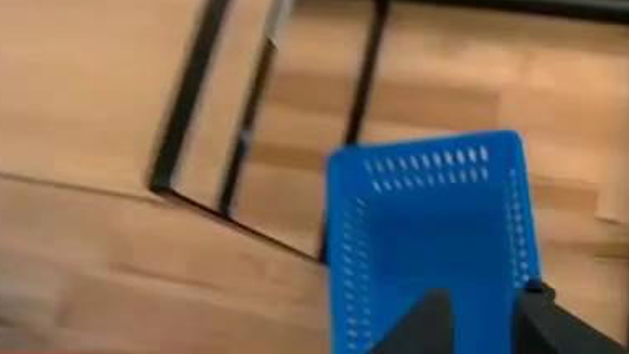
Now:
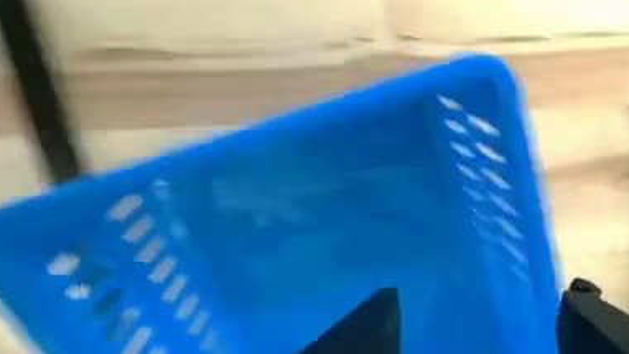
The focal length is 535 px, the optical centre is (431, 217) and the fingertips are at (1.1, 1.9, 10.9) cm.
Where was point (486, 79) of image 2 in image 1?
[512, 136]
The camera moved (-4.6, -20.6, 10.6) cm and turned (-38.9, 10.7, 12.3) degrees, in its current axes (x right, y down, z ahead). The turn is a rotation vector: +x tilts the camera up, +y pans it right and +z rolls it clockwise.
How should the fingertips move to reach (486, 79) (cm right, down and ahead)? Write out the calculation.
In image 1: (512, 136)
Lens distortion: small
Without the rotation = (512, 136) rotated by (38.9, -10.7, -12.3) degrees = (341, -374)
Disparity in y = -374 - 79 = -453 px
Pixels from centre = -374 - 217 = -591 px
Depth = (focal length · move down - pixels from centre · move ahead) / disparity = (535 · (-20.6) - (-591) · 10.6) / (-453) = (-11021 - (-6264.6)) / (-453) = -4756.4 / (-453) = 10.5 cm
Right of the camera = (x - centre x) · depth / focal length = (486 - 431) · 10.5 / 535 = 1.1 cm
Down from the camera = (y - centre y) · depth / focal length = (79 - 217) · 10.5 / 535 = -2.7 cm
From the fingertips = (right, down, depth) - fingertips = (1.1, -2.7, 10.5) - (1.1, 1.9, 10.9) = (0.0, -4.6, -0.4) cm
Between the fingers? no
